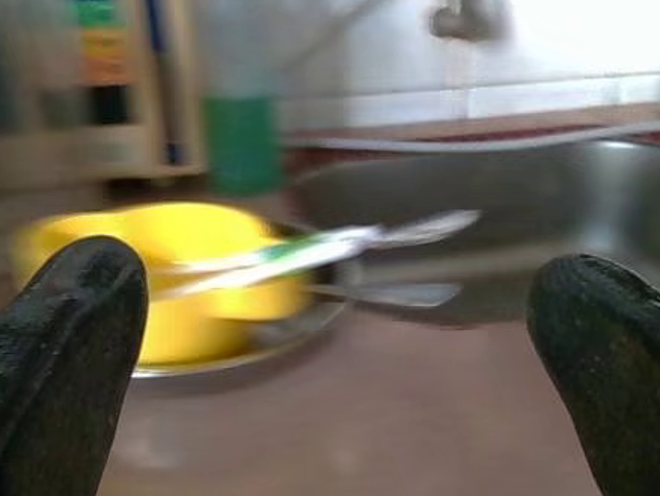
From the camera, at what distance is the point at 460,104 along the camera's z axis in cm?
69.5

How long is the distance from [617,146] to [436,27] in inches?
8.97

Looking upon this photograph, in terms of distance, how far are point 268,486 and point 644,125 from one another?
22.96 inches

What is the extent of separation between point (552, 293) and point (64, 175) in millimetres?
345

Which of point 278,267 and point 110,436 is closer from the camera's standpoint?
point 110,436

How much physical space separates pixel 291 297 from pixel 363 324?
72 mm

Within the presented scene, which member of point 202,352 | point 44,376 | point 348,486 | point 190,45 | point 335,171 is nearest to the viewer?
point 44,376

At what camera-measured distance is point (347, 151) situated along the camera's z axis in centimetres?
60.8

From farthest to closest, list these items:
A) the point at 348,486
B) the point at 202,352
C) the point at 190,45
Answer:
1. the point at 190,45
2. the point at 202,352
3. the point at 348,486

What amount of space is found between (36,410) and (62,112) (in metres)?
0.35

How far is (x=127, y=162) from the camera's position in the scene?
46.1cm

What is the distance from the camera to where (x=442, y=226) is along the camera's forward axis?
1.017 ft

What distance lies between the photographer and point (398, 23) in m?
0.64

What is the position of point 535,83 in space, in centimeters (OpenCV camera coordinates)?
(23.8, -19.1, 70.6)

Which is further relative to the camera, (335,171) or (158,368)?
(335,171)

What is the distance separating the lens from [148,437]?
24.5cm

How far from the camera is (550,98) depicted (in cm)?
71.7

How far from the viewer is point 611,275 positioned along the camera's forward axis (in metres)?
0.09

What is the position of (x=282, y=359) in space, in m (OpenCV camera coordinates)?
(-0.023, 0.054, 0.291)

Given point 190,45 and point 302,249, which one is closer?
point 302,249

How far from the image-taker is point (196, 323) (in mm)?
245

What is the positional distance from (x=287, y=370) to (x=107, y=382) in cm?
20.6

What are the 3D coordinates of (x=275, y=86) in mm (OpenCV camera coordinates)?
(-44, -127, 470)
